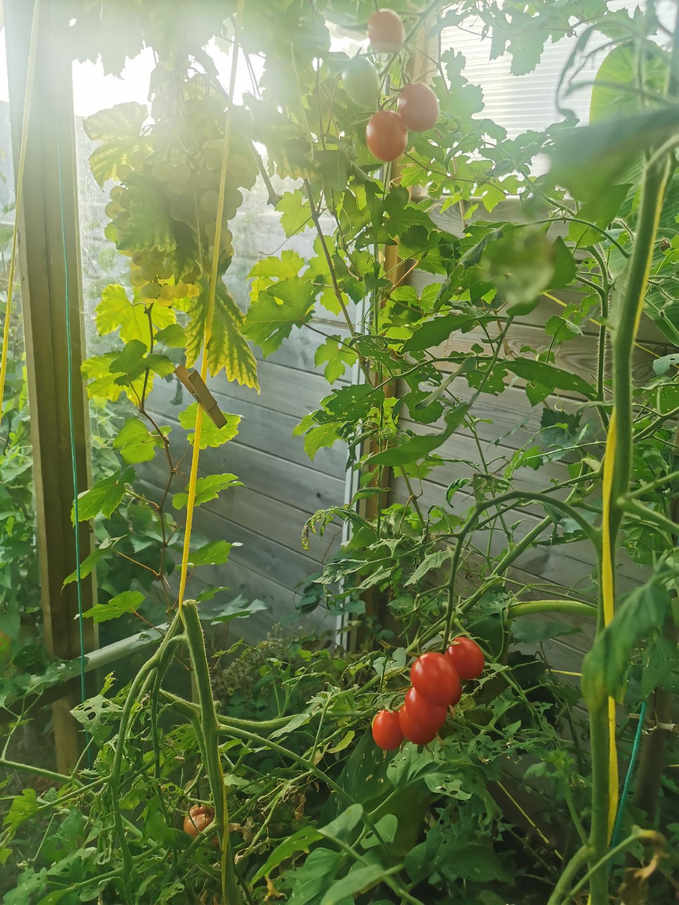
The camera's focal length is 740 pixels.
the green grape cluster at (181, 209) width, estimated (inches) ... 5
the green grape cluster at (181, 209) distance from viewpoint (inches) ... 27
the cluster of red tomatoes at (369, 92) actual length (inches) ... 5
the cluster of red tomatoes at (369, 92) measured width (inches) ... 3
the wooden clothespin span (inches) ... 3
